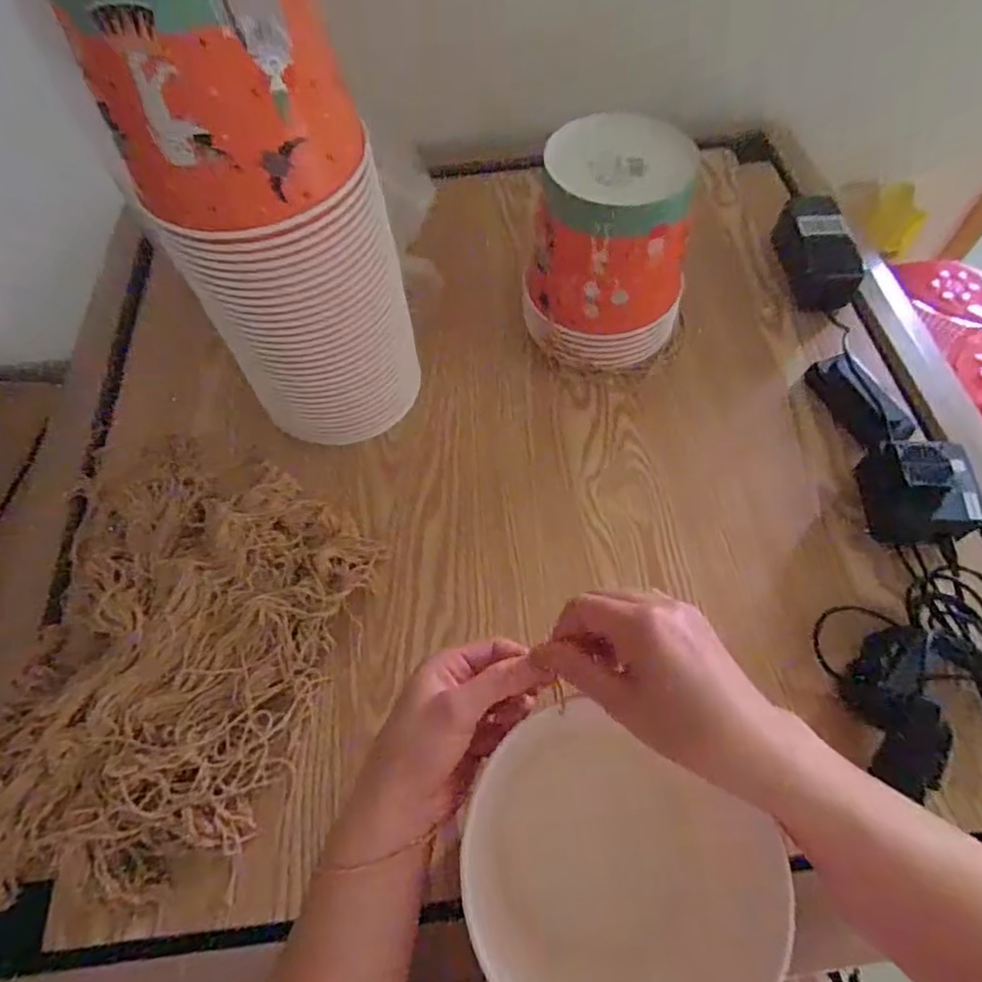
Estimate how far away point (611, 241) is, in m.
0.505
